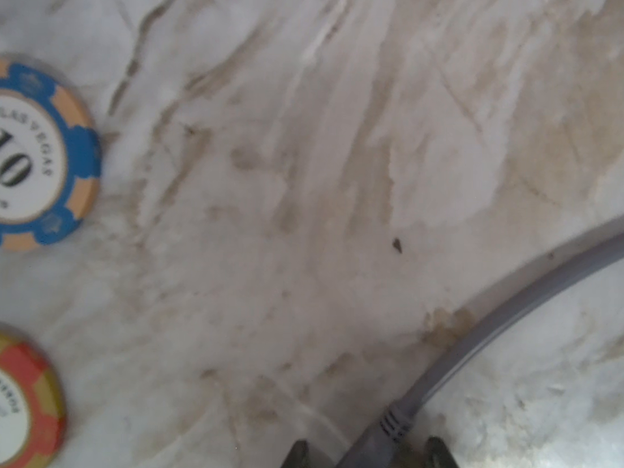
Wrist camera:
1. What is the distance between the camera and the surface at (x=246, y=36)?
approx. 91 millimeters
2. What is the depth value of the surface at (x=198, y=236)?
approx. 96 millimeters
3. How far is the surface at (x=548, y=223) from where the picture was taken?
approx. 84 millimeters
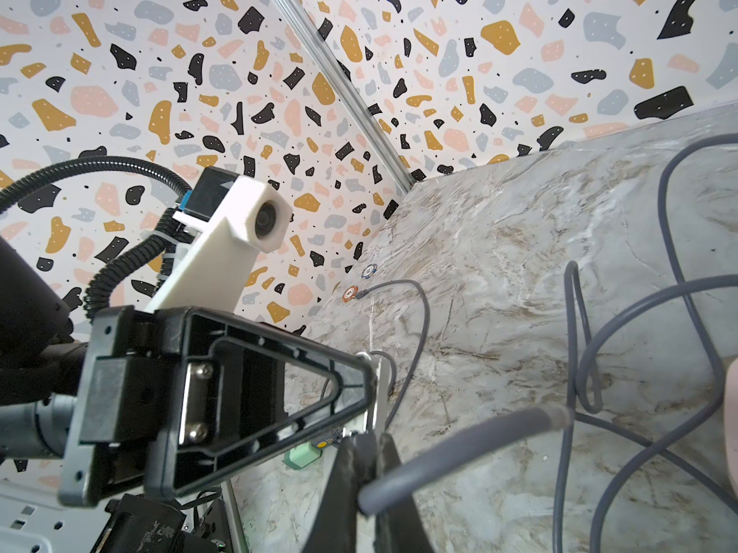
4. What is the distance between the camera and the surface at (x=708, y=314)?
approx. 245 millimeters
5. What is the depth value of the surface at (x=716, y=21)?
approx. 349 millimeters
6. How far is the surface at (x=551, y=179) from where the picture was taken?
approx. 477 millimeters
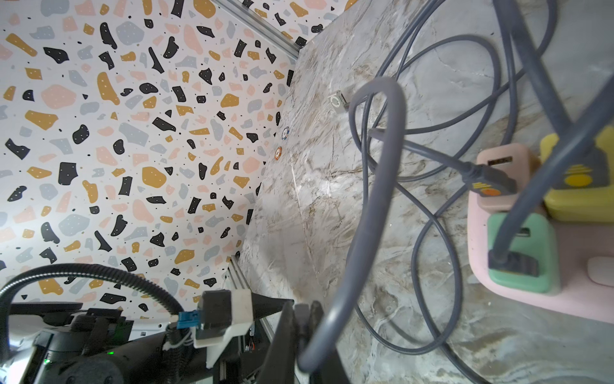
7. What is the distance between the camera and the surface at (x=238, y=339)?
approx. 220 millimeters
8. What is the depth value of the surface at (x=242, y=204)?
approx. 776 millimeters
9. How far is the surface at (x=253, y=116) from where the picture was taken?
approx. 754 millimeters
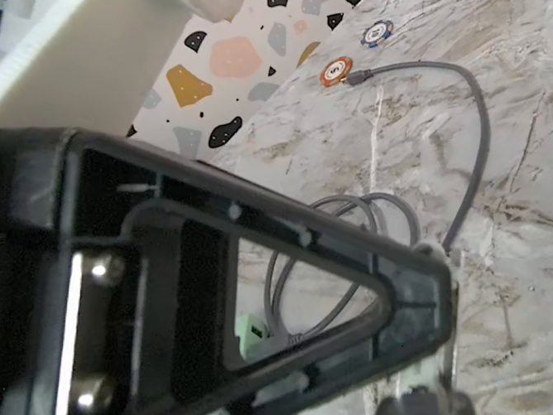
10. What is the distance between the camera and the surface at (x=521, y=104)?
approx. 402 millimeters
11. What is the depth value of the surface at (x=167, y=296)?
approx. 129 millimeters
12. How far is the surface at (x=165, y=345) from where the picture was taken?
approx. 129 millimeters
